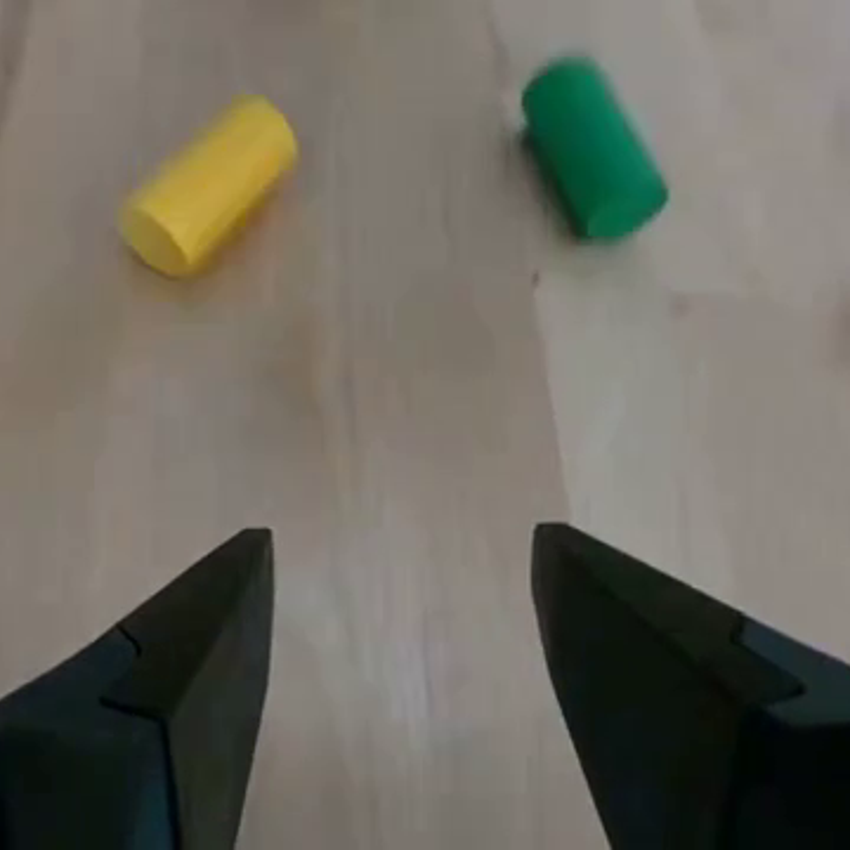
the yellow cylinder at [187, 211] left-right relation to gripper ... left
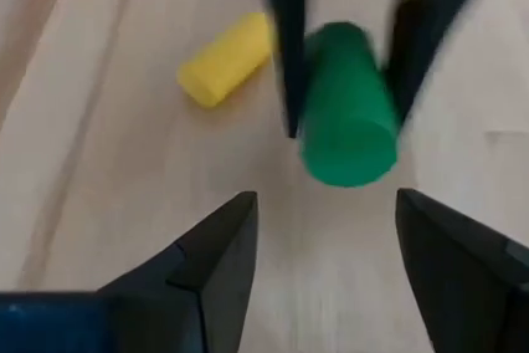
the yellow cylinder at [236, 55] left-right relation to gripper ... left
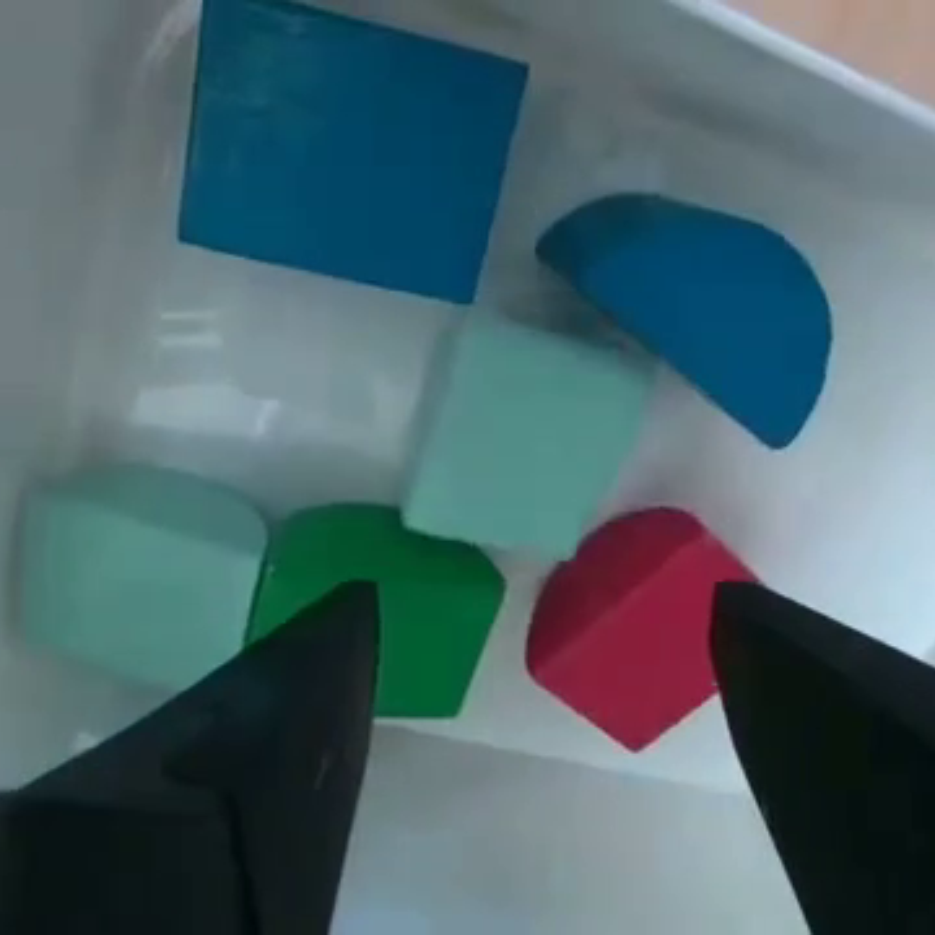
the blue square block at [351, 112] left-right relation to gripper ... left
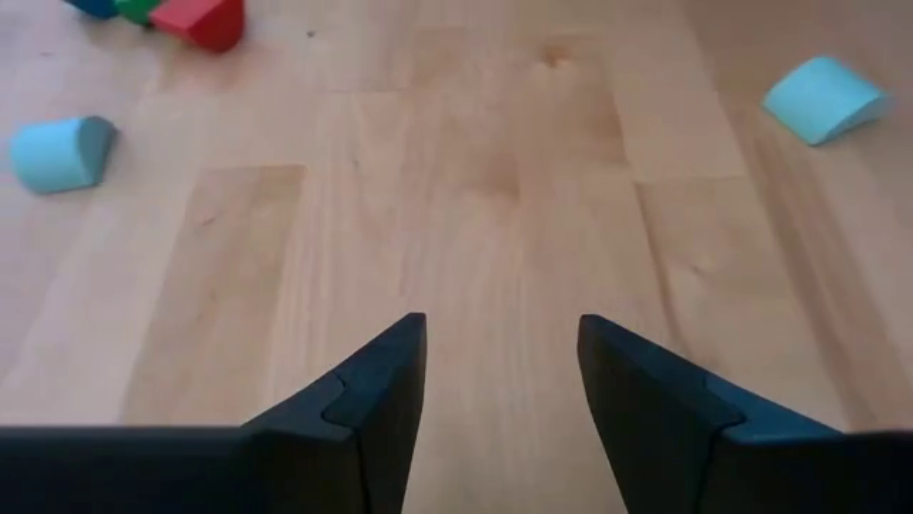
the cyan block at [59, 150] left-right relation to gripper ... left
